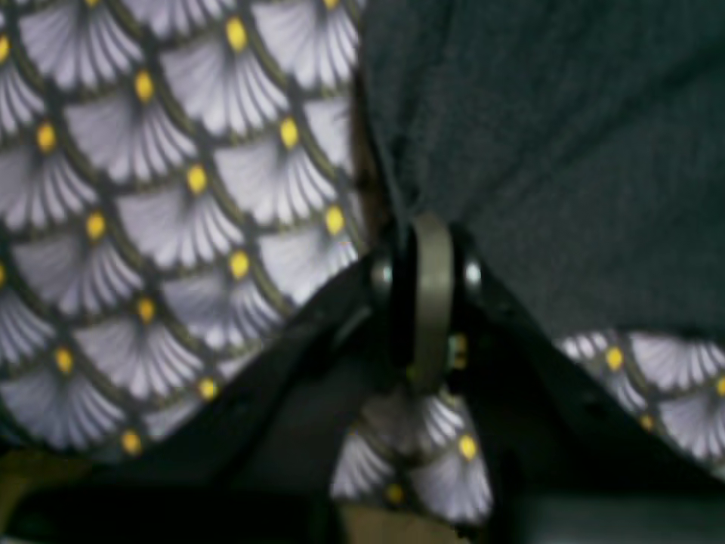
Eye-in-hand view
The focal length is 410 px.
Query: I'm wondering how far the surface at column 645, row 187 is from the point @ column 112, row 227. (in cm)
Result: about 15.2 centimeters
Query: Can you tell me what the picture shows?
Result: A dark gripper reaches toward the edge of a dark grey cloth that lies on a fan-patterned covering with yellow dots.
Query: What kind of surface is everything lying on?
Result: It is a surface with a repeating white and dark fan pattern dotted with yellow.
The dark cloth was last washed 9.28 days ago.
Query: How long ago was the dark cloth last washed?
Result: It was last washed 9.28 days ago.
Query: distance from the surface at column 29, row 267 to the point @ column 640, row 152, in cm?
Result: about 17.5 centimeters
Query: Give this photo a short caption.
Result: Gripper at a dark cloth's edge
